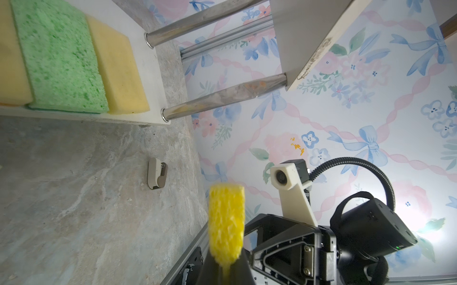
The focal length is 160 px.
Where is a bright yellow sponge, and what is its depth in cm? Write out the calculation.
Pixel: (226, 208)
Edge pixels: (208, 229), (243, 230)
Size in the image = sqrt((243 - 208)**2 + (230 - 229)**2) = 35 px
Real size ~ 1.6 cm
Depth = focal length * real size / size in the image = 160 * 1.6 / 35 = 7.3 cm
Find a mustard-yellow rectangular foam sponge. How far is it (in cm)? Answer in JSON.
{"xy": [126, 96], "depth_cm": 23.5}
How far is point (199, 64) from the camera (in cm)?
76.9
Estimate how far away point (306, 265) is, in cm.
17.5
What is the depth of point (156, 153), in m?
0.41
